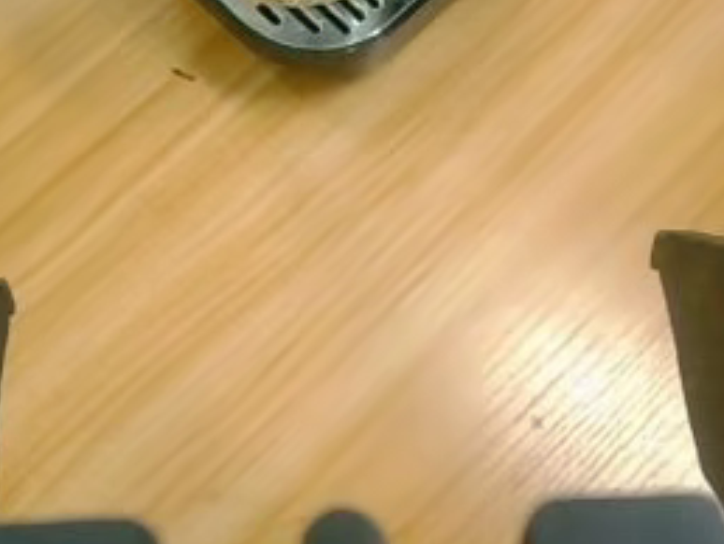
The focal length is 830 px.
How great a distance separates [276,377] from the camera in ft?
0.759

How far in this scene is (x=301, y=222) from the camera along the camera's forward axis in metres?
0.246

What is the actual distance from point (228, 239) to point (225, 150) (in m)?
0.028

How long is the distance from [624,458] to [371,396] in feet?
0.242

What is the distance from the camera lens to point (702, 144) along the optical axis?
10.61 inches

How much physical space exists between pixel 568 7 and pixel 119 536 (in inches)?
10.20

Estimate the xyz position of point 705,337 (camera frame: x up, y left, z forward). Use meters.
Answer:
(-0.008, -0.043, 0.106)

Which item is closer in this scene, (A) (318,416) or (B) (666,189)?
(A) (318,416)

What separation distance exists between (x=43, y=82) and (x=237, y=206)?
69 millimetres

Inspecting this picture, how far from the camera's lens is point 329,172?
25.2cm

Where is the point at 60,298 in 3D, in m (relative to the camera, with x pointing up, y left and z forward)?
(-0.007, 0.085, 0.231)

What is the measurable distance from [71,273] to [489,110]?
0.442ft

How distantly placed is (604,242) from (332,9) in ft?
0.344

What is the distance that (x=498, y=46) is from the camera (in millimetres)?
271

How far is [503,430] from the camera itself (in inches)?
9.25

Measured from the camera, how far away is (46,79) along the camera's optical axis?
0.818ft

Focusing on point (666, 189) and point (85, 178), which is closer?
point (85, 178)

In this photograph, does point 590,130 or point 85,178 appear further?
point 590,130

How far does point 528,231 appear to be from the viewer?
25.4cm

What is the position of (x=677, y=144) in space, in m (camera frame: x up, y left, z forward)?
(0.039, -0.098, 0.268)

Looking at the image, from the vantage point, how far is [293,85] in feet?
0.850
